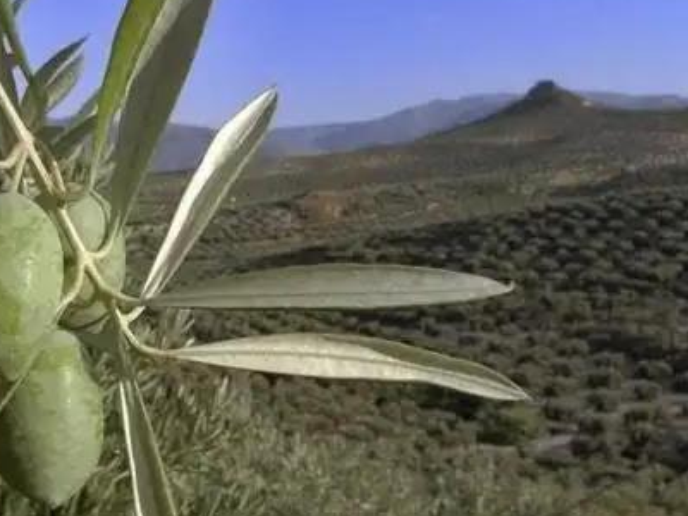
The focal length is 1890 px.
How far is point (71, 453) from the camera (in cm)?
25.0
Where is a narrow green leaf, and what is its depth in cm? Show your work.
Location: (334, 288)
Opposite edges: (148, 301), (509, 288)
Size in the image = √((509 - 148)² + (301 - 288)²) = 361 px
True size ≈ 4.9 cm
Depth = focal length × true size / size in the image = 1890 × 4.9 / 361 = 25.7 cm
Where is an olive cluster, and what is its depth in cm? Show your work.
Location: (30, 334)
Opposite edges: (12, 193), (54, 503)
Size in the image = √((54 - 12)² + (503 - 193)²) = 313 px
True size ≈ 3.8 cm
Depth = focal length × true size / size in the image = 1890 × 3.8 / 313 = 22.9 cm
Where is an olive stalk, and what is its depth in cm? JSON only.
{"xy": [6, 107], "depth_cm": 22.9}
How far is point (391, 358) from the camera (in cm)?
26.1
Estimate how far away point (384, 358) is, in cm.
26.1
